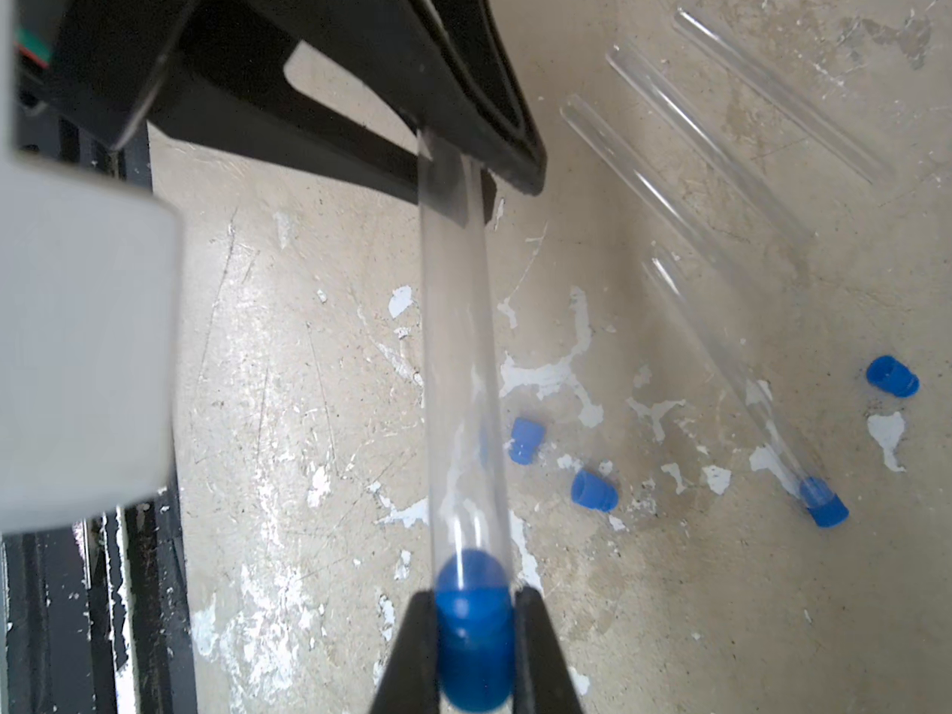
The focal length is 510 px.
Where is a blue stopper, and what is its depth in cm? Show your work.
Location: (472, 585)
Edges: (438, 633), (513, 630)
Span in the image = √((513 - 438)² + (633 - 630)²) = 75 px
Physical span ≈ 1.3 cm
Distance from the camera = focal length × physical span / span in the image = 510 × 1.3 / 75 = 8.8 cm
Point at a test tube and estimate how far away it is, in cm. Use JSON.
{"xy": [788, 456], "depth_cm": 26.9}
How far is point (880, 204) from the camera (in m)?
0.292
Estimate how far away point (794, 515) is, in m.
0.268
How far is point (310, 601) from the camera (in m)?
0.257
